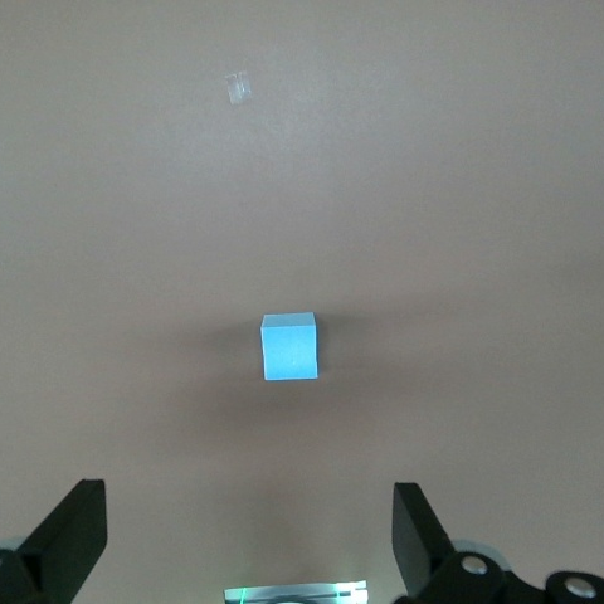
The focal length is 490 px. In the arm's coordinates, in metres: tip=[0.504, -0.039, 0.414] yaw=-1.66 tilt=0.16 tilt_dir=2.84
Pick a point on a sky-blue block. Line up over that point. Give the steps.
Sky-blue block: pixel (287, 334)
Going straight down, the gripper lands at: (284, 274)
Gap right in the picture ~ 0.004 m
Gap up in the picture ~ -0.054 m
Picture right, in the arm's axes = (cos(yaw), sin(yaw)) = (cos(-1.66), sin(-1.66)) = (-0.089, -0.996)
Picture up, in the arm's axes = (-sin(yaw), cos(yaw)) = (0.996, -0.089)
Move = gap right * picture right + gap up * picture up = 0.004 * (-0.089, -0.996) + (-0.054) * (0.996, -0.089) = (-0.054, 0.001) m
New position = tip + move = (0.504, -0.039) + (-0.054, 0.001) = (0.450, -0.038) m
Distance to move = sqrt((-0.054)**2 + 0.001**2) = 0.054 m
Lined up to begin with (within 0.02 m)? 0.054 >= 0.02, so no
